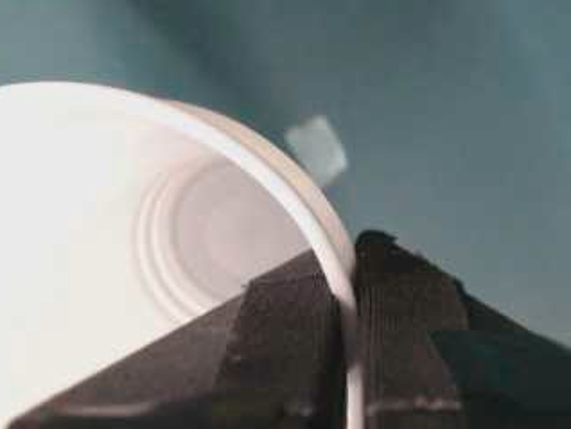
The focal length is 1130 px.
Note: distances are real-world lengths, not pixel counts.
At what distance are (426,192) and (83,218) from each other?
0.507 ft

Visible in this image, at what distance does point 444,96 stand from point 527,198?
35 mm

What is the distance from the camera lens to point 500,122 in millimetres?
295

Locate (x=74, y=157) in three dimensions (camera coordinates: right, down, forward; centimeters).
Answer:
(-2.8, -0.8, 15.5)

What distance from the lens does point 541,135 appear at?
11.55 inches

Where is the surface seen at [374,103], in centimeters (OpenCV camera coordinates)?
(2.4, -3.0, 30.0)

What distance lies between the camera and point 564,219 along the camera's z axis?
0.298 metres

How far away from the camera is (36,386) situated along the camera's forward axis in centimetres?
16.0

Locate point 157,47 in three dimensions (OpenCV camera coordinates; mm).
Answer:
(-34, -45, 309)

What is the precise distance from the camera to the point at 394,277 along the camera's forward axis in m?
0.106

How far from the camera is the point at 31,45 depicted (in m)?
0.316

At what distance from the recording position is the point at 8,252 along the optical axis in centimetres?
15.8

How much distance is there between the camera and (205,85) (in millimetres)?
309

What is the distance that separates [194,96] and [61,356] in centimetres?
15.5

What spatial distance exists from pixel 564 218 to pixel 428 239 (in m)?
0.038

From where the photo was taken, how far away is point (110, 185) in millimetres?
165

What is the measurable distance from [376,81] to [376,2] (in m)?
0.021
